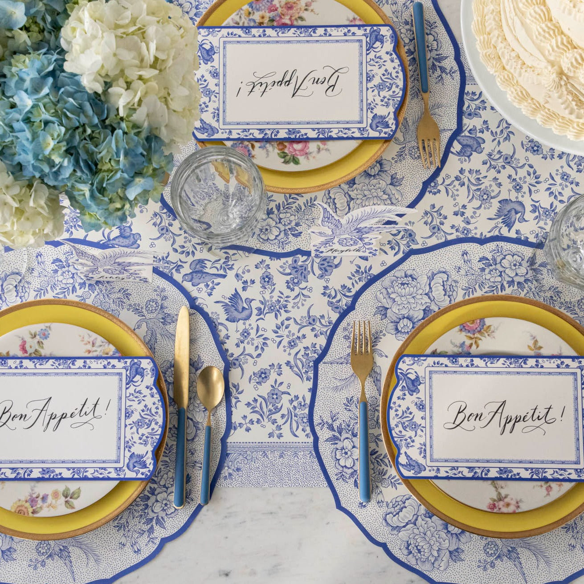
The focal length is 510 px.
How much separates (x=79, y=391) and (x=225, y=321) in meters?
0.27

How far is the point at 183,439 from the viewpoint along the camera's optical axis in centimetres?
85

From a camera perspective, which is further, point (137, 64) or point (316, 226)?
point (316, 226)

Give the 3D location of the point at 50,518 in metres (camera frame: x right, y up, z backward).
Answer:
(-0.39, -0.37, -0.83)

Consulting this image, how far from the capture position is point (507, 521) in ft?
2.64

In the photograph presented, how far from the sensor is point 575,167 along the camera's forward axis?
911 millimetres

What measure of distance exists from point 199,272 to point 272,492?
0.41m

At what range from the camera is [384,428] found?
2.77ft

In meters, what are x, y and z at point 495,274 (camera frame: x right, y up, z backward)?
(0.36, 0.03, -0.90)

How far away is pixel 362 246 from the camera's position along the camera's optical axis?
0.88 meters

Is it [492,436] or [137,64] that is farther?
[492,436]

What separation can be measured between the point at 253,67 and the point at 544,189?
56cm

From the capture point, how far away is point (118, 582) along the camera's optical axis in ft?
2.80

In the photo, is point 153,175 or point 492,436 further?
point 492,436

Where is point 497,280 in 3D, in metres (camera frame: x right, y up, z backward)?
(0.36, 0.02, -0.89)

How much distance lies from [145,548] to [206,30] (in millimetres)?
893

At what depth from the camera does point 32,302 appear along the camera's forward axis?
2.81ft

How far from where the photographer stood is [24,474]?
32.1 inches

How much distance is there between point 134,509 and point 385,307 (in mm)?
555

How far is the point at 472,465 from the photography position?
0.80 metres

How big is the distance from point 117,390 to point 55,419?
4.4 inches
